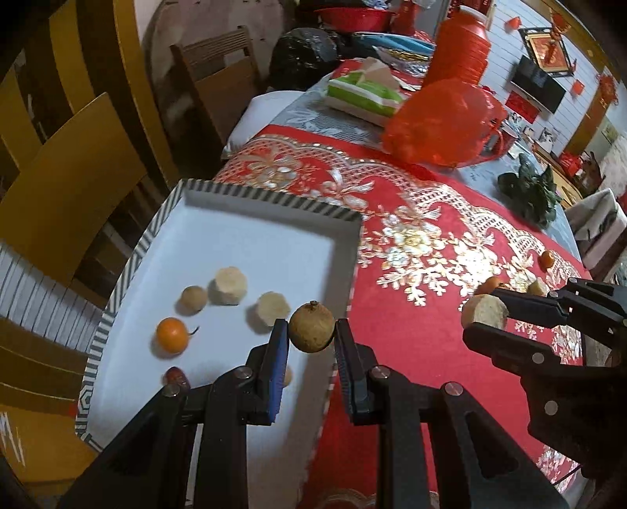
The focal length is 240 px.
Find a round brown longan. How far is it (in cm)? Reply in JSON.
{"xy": [312, 328], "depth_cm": 10.9}
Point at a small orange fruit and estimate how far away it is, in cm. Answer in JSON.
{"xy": [173, 335], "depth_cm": 17.8}
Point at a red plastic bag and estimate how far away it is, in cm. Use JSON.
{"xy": [443, 121], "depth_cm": 28.7}
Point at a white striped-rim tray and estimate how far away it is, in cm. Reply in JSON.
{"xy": [251, 251], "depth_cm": 25.5}
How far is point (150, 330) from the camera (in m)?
0.201
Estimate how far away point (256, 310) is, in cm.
22.4
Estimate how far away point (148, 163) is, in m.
0.577
